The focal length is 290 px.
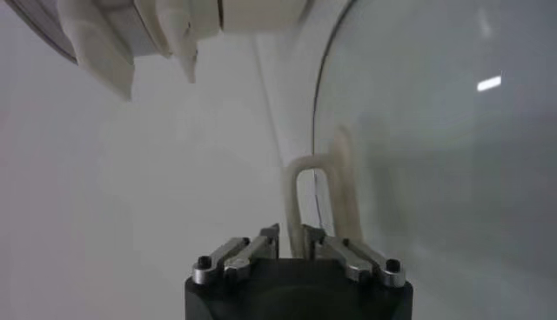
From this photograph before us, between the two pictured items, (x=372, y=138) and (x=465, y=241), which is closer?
(x=465, y=241)

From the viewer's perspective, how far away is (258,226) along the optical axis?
1.926ft

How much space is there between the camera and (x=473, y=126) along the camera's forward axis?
0.482 ft

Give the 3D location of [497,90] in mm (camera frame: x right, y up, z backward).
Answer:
(101, 34, -131)

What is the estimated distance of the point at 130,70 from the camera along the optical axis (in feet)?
0.738

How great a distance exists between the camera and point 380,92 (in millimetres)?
216

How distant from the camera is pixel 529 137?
0.400 feet

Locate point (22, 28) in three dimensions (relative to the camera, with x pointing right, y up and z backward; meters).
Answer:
(-0.475, 0.253, -0.529)

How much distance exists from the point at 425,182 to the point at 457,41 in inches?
3.54

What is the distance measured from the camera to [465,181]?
161 millimetres

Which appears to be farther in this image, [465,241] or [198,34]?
[198,34]

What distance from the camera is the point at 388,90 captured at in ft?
0.677

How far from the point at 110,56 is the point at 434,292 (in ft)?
0.964

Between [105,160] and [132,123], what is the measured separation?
8.9cm

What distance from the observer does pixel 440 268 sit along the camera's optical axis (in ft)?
0.658

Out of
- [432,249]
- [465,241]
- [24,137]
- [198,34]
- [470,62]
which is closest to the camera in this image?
[470,62]

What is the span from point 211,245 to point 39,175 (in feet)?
1.152
